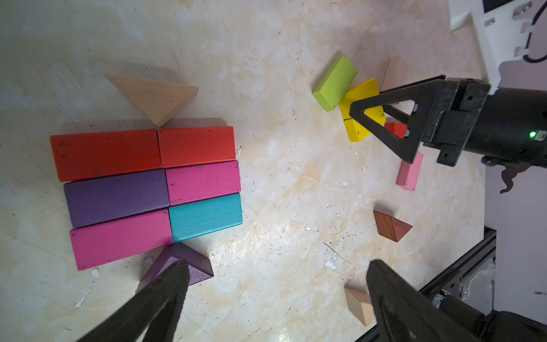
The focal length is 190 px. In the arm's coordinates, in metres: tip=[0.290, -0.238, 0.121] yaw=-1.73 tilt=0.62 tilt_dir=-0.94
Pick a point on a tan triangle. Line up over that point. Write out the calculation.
Tan triangle: at (154, 97)
Going straight down, the gripper lands at: (230, 218)
Gap right in the picture ~ -0.056 m
Gap up in the picture ~ 0.092 m
Picture right, in the arm's axes = (cos(yaw), sin(yaw)) = (cos(-1.73), sin(-1.73)) = (-0.159, -0.987)
Picture up, in the arm's axes = (-sin(yaw), cos(yaw)) = (0.987, -0.159)
Move = gap right * picture right + gap up * picture up = -0.056 * (-0.159, -0.987) + 0.092 * (0.987, -0.159) = (0.100, 0.041) m
Target = tip + move = (0.290, -0.238) + (0.100, 0.041) = (0.390, -0.197) m
Distance to move = sqrt(0.100**2 + 0.041**2) = 0.108 m
Lined up already (within 0.02 m)? 0.108 >= 0.02, so no
